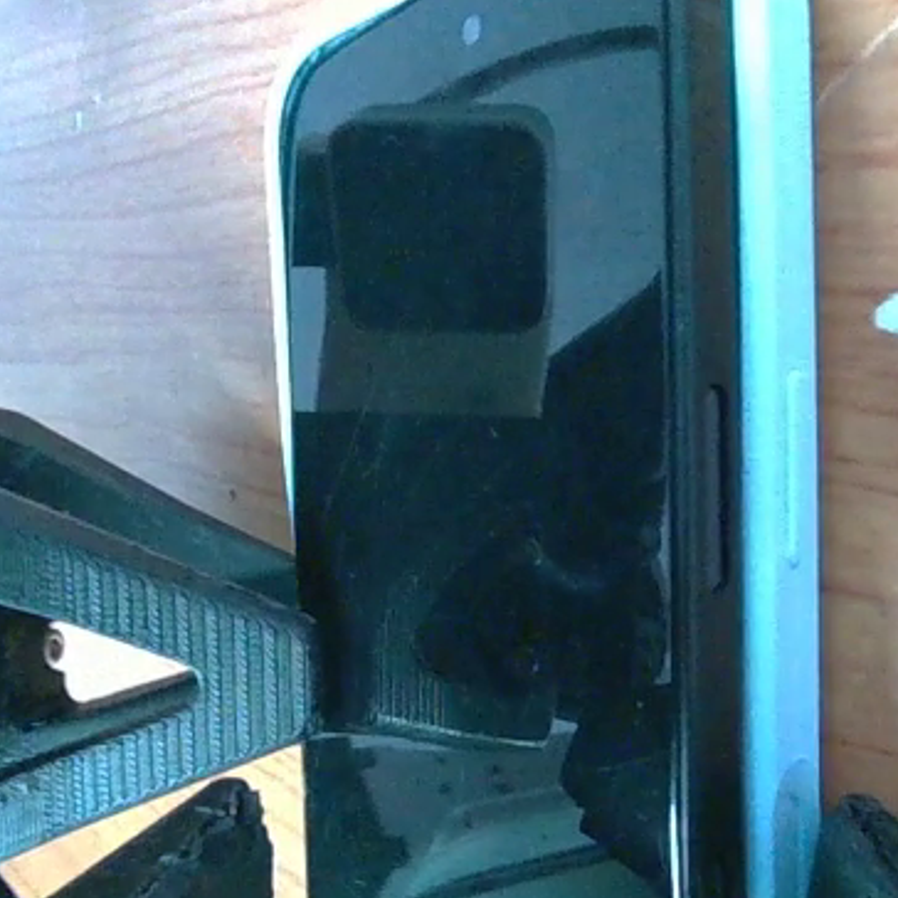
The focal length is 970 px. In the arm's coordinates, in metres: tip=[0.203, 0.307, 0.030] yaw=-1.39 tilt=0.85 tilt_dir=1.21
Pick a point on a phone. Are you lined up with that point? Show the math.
Phone: pixel (484, 526)
Where the gripper would land if lowered vertically: (563, 817)
Gap right in the picture: about -0.012 m
Gap up in the picture: about 0.029 m
Picture right, in the arm's axes = (cos(yaw), sin(yaw)) = (cos(-1.39), sin(-1.39)) = (0.180, -0.984)
Picture up, in the arm's axes = (-sin(yaw), cos(yaw)) = (0.984, 0.180)
Move = gap right * picture right + gap up * picture up = -0.012 * (0.180, -0.984) + 0.029 * (0.984, 0.180) = (0.026, 0.017) m
Goal = tip + move = (0.203, 0.307) + (0.026, 0.017) = (0.229, 0.324) m
Length of the move = sqrt(0.026^2 + 0.017^2) = 0.031 m
Lined up (within 0.02 m)? 0.031 >= 0.02, so no
